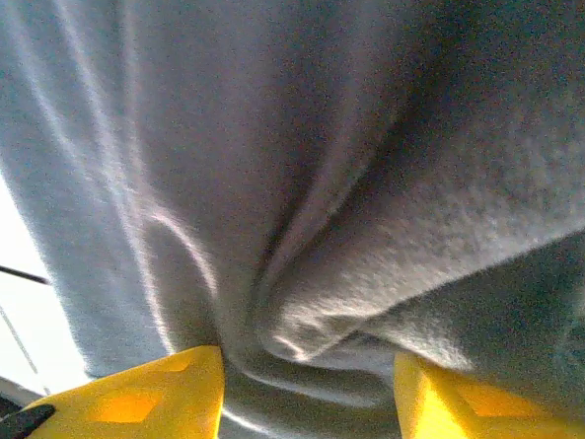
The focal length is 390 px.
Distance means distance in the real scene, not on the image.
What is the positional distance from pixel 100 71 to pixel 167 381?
7.3 cm

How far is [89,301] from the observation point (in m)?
0.143

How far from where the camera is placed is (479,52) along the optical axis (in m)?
0.062

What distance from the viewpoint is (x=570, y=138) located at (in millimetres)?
59

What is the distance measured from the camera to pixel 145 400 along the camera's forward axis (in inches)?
2.80

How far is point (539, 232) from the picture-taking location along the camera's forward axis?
0.213 ft

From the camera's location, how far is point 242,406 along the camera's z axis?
0.379 feet

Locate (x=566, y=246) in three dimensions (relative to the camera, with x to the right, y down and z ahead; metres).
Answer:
(0.050, 0.005, 0.070)

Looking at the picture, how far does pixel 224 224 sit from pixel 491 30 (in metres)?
0.066

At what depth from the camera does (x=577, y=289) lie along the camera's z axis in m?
0.074

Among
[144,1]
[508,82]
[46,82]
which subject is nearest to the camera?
[508,82]

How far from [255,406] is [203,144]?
7.8 cm

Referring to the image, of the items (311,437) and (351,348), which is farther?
(311,437)

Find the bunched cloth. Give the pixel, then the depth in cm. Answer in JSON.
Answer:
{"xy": [310, 276], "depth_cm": 8.4}

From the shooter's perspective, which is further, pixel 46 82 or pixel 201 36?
pixel 46 82

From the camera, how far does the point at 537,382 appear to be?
0.225 feet

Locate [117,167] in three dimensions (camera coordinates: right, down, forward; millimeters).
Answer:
(-46, -14, 104)

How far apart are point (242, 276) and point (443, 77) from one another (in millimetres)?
62
